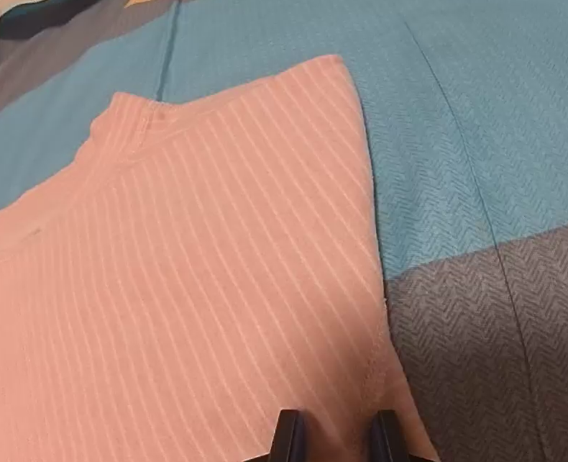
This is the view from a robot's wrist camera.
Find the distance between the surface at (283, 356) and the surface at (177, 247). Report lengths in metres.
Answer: I get 0.058 m.
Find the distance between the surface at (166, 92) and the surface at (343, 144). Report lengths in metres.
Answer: I get 0.122 m.
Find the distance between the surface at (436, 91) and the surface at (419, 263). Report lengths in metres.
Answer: I get 0.078 m.
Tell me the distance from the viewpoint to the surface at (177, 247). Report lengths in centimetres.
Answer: The camera is 15.3 cm from the surface at (177, 247).
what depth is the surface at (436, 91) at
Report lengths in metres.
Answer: The camera is 0.164 m from the surface at (436, 91).
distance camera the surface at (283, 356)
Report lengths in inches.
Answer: Close to 4.8 in.
